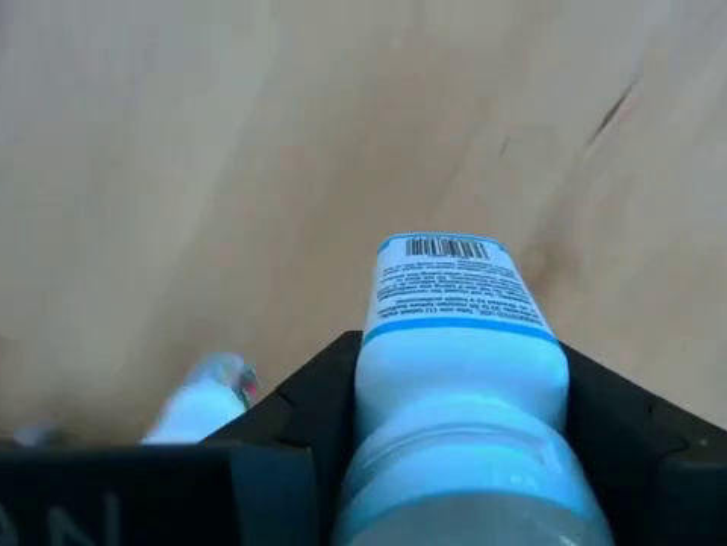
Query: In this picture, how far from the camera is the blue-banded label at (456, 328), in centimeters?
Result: ~8.8 centimeters
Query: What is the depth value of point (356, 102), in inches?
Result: ~8.6 inches
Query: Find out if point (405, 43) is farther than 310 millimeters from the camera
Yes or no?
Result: no
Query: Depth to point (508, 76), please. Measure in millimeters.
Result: ~217 millimeters
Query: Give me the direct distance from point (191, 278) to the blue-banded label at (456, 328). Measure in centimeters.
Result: ~17.5 centimeters
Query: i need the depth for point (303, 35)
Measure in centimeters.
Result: ~20.9 centimeters
